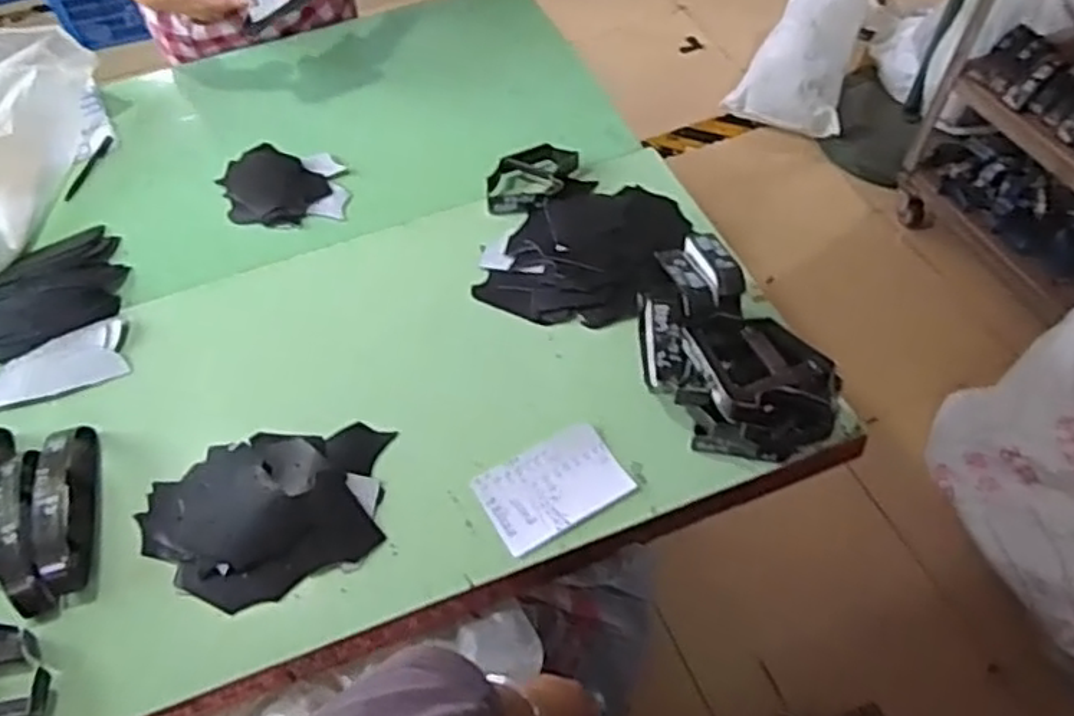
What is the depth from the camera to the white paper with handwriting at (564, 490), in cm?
90.3
